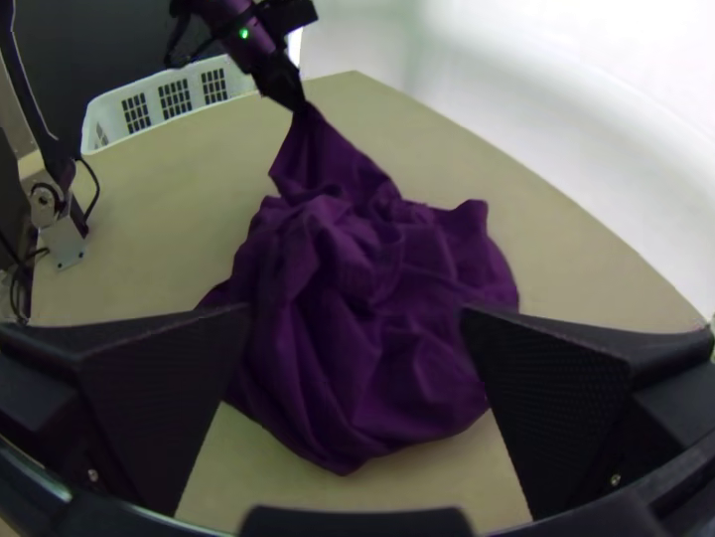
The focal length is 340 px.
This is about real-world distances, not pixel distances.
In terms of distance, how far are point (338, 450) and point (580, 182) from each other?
53.6 centimetres

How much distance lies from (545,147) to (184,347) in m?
0.610

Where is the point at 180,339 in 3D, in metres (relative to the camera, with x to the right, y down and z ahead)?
(-0.039, 0.017, 0.068)

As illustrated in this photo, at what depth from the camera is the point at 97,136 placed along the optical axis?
2.133 ft

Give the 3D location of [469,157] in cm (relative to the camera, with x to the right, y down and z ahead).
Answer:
(18.1, -17.5, 50.9)

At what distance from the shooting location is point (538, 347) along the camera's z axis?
0.067 meters

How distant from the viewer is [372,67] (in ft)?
2.487

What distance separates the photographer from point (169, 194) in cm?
43.2

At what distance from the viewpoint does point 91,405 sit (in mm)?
41

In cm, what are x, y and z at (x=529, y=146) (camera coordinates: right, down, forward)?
(31.1, -21.1, 52.8)

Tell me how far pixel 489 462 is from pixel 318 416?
0.149 meters

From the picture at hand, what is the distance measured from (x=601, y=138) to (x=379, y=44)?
55.9 cm

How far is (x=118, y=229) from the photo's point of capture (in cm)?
38.6

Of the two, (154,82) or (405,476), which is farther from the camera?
(154,82)

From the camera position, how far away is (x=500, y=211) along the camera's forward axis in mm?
428

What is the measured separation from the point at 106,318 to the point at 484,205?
1.452 feet

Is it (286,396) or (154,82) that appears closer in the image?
(286,396)

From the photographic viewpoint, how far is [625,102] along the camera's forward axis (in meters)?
0.344

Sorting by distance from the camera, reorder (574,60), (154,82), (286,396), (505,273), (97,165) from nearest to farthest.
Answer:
(286,396) < (505,273) < (574,60) < (97,165) < (154,82)

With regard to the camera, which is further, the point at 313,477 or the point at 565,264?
the point at 565,264

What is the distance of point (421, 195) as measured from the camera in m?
0.440

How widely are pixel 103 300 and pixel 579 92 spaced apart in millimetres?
723

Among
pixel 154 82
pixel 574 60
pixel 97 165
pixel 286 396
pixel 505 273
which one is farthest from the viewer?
pixel 154 82
